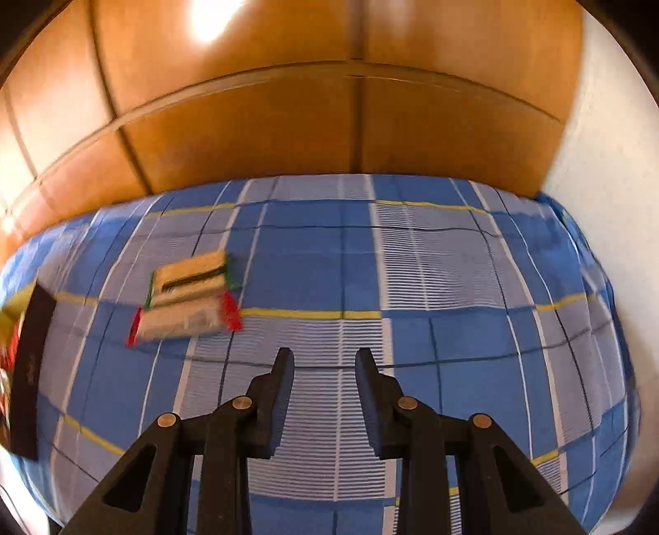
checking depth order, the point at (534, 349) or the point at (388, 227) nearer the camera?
the point at (534, 349)
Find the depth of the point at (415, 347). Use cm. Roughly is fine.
about 19 cm
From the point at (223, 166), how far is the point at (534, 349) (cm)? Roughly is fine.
about 48 cm
